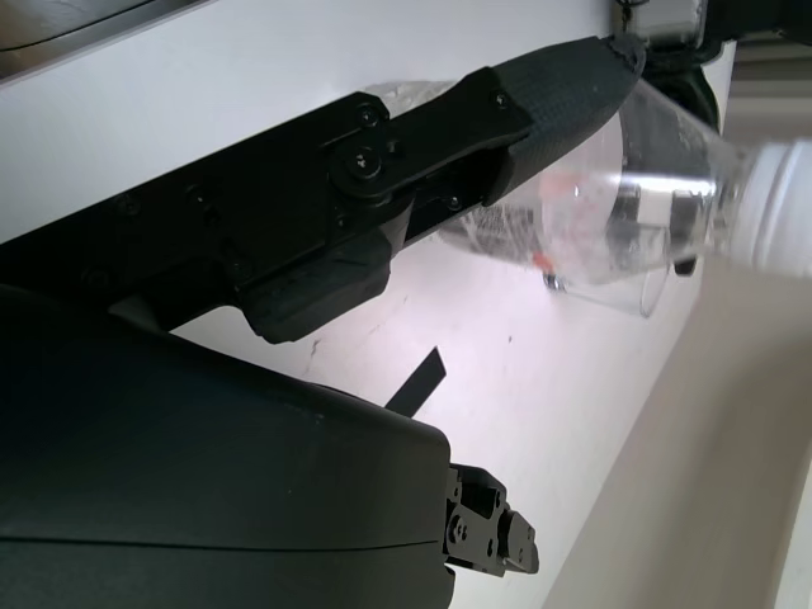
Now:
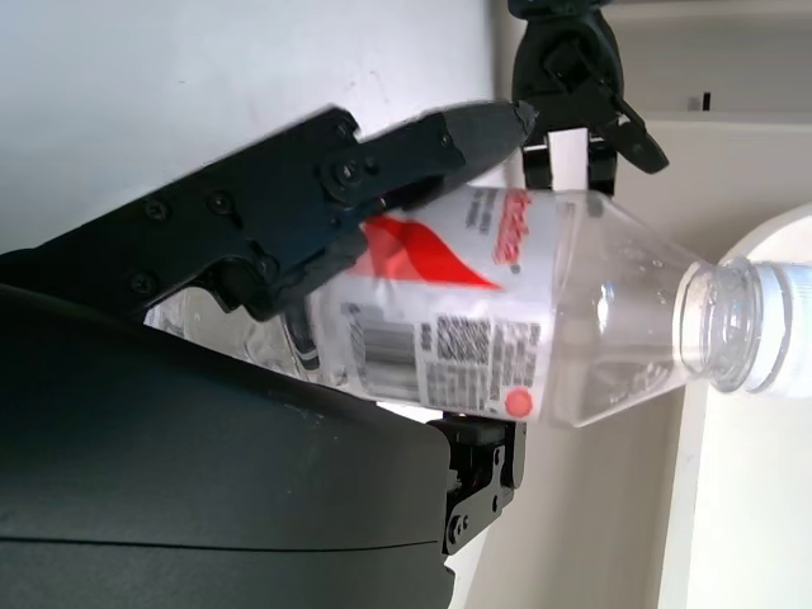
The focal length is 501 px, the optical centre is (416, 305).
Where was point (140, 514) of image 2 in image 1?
on the gripper
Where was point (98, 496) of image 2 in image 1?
on the gripper
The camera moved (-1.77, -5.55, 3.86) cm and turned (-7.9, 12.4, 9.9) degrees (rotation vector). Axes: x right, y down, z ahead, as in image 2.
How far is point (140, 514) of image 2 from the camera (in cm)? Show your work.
Match in image 1: it moves with the camera, so can't triangulate
Estimated depth ≈ 5.2 cm
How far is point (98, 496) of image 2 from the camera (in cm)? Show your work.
Match in image 1: it moves with the camera, so can't triangulate
Estimated depth ≈ 4.9 cm
